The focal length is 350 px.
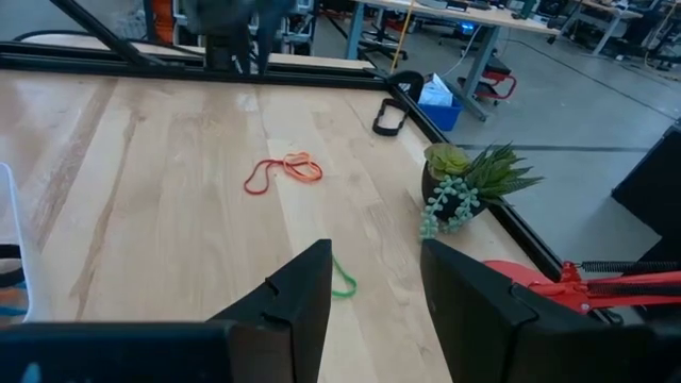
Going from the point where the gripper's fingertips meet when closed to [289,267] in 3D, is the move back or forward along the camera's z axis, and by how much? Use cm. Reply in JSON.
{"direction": "back", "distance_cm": 2.6}

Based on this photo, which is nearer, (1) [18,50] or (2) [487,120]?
(1) [18,50]

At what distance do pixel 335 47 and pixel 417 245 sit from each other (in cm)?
312.5

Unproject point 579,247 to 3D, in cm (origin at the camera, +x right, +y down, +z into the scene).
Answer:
(124.8, 28.3, 179.9)

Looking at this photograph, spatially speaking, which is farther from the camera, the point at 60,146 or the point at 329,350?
the point at 60,146

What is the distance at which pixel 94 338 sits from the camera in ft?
0.115

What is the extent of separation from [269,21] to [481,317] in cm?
31.5

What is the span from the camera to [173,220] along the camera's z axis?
37.9 cm

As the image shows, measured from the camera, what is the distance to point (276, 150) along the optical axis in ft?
1.707

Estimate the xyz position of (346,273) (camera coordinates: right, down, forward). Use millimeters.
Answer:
(4, 85, 365)

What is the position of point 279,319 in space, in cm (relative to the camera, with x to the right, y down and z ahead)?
(-1.1, 2.2, 5.9)

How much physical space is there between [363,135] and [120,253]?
1.314 feet

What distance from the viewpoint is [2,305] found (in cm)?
27.7

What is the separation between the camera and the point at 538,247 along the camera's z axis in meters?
0.432

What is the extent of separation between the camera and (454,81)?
314.8 cm

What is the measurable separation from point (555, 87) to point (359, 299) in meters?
4.381

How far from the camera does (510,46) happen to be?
190.70 inches

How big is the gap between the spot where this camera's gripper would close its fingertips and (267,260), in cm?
27.2

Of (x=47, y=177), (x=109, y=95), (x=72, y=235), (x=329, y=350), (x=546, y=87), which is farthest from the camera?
(x=546, y=87)

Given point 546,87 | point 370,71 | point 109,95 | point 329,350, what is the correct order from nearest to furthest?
point 329,350 < point 109,95 < point 370,71 < point 546,87

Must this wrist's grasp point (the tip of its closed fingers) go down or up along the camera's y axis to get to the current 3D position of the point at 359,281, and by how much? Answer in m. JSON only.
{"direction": "down", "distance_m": 0.074}

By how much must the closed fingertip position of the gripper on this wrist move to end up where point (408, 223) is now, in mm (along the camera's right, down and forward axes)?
(75, 21, 337)

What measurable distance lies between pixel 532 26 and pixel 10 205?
3.006 metres

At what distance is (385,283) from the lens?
366mm

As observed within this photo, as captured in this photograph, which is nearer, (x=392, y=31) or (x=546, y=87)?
(x=392, y=31)

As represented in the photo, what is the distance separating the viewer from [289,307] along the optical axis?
63 millimetres

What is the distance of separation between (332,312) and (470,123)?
2679 millimetres
